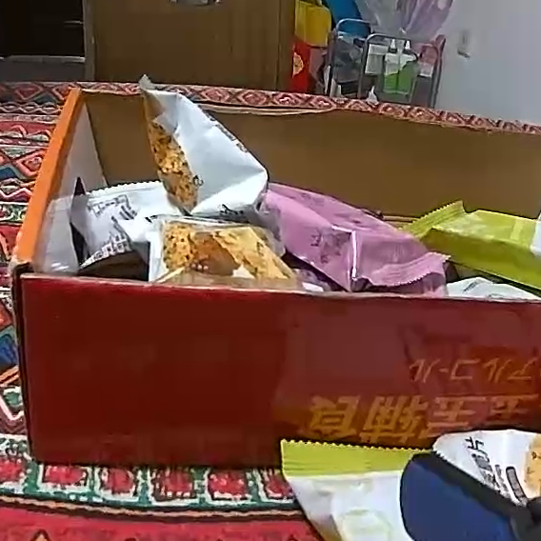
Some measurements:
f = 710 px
How far away from the viewer does the box @ (136, 372) sit? Answer in a sentence. -> The depth at the box @ (136, 372) is 20.6 cm.
Looking at the picture, what's the actual width of the oat-crisp packet @ (210, 174)? Answer in a sentence. -> The physical width of the oat-crisp packet @ (210, 174) comes out to 3.2 cm.
Estimate the distance that separates the box @ (136, 372) and the oat-crisp packet @ (210, 174). Answer in a sentence. -> The distance from the box @ (136, 372) to the oat-crisp packet @ (210, 174) is 8.8 cm.
